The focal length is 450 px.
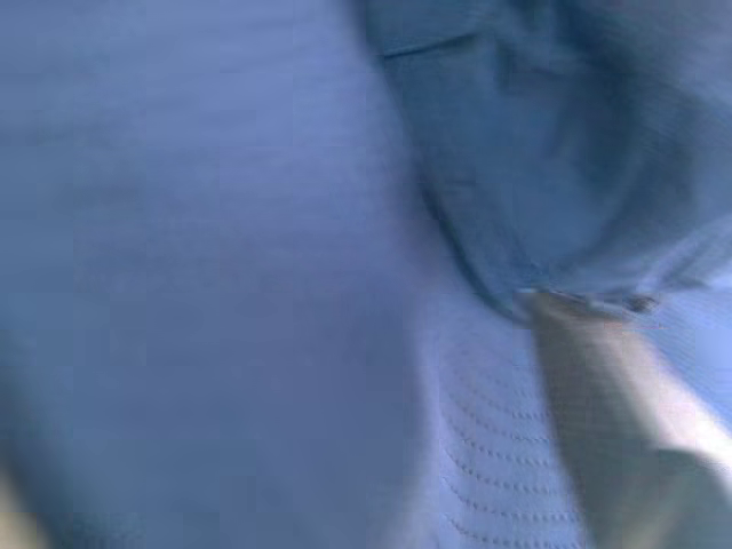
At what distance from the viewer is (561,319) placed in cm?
7.1

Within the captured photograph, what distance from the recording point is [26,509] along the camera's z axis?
9.2 cm

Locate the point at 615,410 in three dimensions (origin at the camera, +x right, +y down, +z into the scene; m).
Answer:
(0.032, 0.017, 0.057)

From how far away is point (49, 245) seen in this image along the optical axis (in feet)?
0.266

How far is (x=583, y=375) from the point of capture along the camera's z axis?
0.062 m

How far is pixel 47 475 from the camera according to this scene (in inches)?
4.38

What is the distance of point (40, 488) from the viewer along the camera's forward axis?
0.089 m

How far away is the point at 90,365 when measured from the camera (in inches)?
3.47

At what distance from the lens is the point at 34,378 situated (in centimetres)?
9.5

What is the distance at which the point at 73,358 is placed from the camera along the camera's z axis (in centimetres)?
8.4

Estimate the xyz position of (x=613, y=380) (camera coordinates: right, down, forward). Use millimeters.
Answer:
(33, 14, 59)

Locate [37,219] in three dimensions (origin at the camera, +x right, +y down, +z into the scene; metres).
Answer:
(-0.059, -0.010, 0.082)
